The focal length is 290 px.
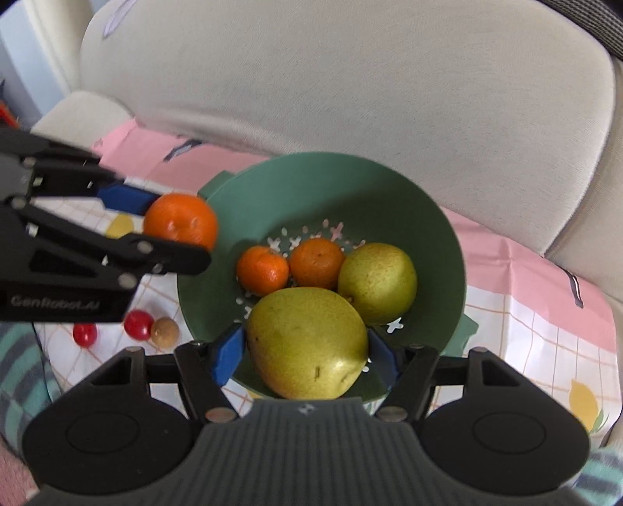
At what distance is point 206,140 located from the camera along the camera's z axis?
40.3cm

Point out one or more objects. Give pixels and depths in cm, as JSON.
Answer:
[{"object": "yellow-green pear", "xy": [307, 342], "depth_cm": 11.6}, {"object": "round green plastic colander", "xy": [447, 241], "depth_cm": 19.5}]

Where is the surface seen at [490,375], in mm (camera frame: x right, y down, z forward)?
(56, 35, 71)

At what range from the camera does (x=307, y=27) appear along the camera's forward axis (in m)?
0.250

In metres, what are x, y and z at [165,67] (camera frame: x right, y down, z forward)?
(-0.221, -0.302, 0.339)

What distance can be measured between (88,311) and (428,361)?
0.384ft

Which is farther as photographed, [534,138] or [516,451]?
[534,138]

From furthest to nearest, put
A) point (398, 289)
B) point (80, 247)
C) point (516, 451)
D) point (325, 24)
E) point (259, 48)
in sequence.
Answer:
1. point (259, 48)
2. point (325, 24)
3. point (398, 289)
4. point (80, 247)
5. point (516, 451)

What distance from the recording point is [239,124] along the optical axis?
36.6 centimetres

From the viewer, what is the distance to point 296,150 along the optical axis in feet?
1.177

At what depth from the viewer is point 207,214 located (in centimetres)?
15.8

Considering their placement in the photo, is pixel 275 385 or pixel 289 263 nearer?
pixel 275 385

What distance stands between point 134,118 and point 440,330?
23.83 inches

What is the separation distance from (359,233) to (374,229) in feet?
0.054

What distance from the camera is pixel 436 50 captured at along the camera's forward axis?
218 millimetres

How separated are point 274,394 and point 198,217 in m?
0.101

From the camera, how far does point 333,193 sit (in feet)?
0.851

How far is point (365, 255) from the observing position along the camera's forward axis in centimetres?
20.7
